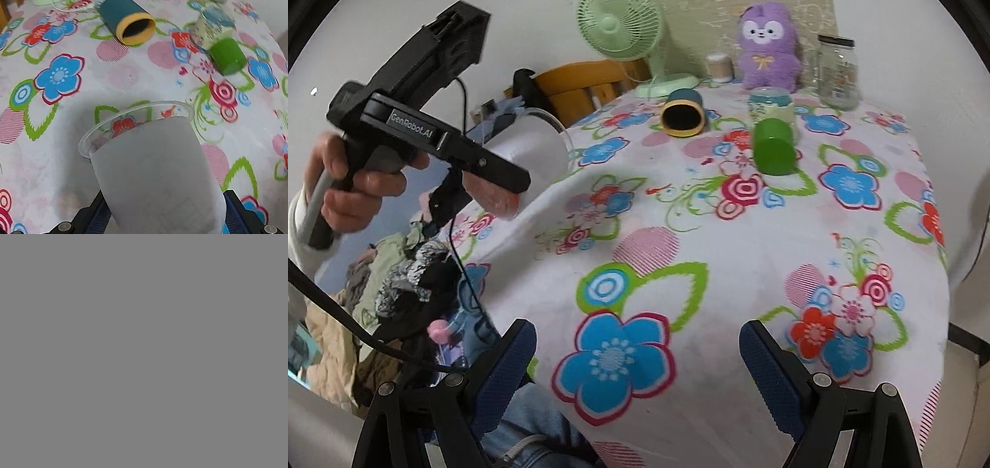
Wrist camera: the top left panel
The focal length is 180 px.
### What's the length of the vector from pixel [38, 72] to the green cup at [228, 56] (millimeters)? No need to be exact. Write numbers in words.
Three hundred seven millimetres

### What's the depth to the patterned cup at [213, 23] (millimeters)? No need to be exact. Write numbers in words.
Two hundred fifty-seven millimetres

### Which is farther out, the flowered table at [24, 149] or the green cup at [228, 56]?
The green cup

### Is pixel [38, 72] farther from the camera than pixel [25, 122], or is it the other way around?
Pixel [38, 72]

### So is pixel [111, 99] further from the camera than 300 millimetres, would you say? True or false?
False

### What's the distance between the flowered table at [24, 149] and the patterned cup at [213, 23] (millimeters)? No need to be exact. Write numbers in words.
Three hundred thirty-eight millimetres

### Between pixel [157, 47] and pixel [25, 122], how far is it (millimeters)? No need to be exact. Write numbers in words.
Two hundred forty millimetres

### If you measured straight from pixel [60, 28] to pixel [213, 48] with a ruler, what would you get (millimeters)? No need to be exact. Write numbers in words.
Two hundred ninety-four millimetres

